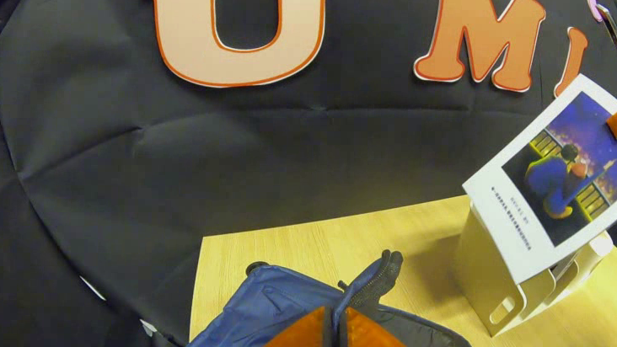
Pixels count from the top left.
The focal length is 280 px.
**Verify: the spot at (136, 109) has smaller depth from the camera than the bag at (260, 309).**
No

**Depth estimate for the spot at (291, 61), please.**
42.7 centimetres

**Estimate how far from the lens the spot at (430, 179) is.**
66.5 centimetres

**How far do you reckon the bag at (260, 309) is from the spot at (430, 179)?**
54.9 centimetres

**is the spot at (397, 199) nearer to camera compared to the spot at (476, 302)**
No

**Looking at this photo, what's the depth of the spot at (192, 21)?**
35.1 centimetres

